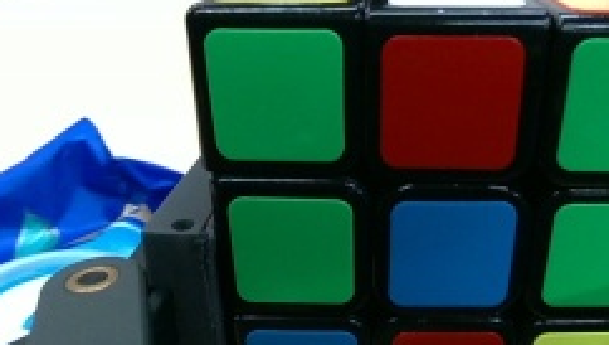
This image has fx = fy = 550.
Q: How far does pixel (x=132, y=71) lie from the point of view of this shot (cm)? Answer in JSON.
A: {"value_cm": 34.7}
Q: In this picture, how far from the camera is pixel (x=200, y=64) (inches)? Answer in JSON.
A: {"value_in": 2.5}
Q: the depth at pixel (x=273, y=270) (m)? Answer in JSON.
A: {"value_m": 0.073}
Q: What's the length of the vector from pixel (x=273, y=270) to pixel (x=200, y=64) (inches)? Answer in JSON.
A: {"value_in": 1.1}
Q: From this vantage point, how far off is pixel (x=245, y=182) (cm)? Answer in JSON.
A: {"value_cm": 6.9}
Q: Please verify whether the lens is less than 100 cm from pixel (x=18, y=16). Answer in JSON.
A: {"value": true}
